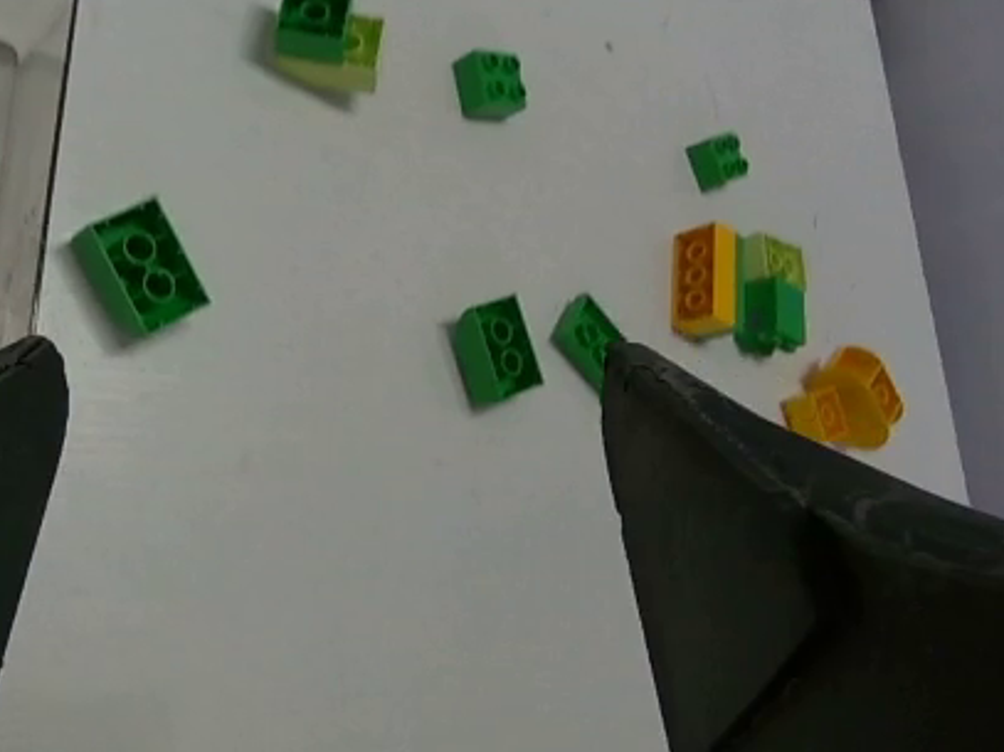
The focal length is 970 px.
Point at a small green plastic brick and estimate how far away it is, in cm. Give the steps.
Position in the image: (131, 257)
Edges: (111, 217), (166, 324)
Size in pixels = sqrt((166 - 111)^2 + (324 - 217)^2) = 120 px
Real size: about 4.7 cm
Depth = focal length * real size / size in pixels = 970 * 4.7 / 120 = 38.0 cm
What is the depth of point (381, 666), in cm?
40.9
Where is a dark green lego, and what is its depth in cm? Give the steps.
Position in the image: (489, 82)
Edges: (489, 53), (489, 119)
Size in pixels = 119 - 53 = 66 px
Real size: about 3.6 cm
Depth = focal length * real size / size in pixels = 970 * 3.6 / 66 = 52.9 cm
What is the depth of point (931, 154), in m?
0.881
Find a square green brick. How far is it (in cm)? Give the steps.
Position in the image: (314, 16)
Edges: (280, 17), (346, 25)
Size in pixels = sqrt((346 - 280)^2 + (25 - 17)^2) = 66 px
Real size: about 3.1 cm
Depth = focal length * real size / size in pixels = 970 * 3.1 / 66 = 45.6 cm
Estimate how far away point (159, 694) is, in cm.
35.2
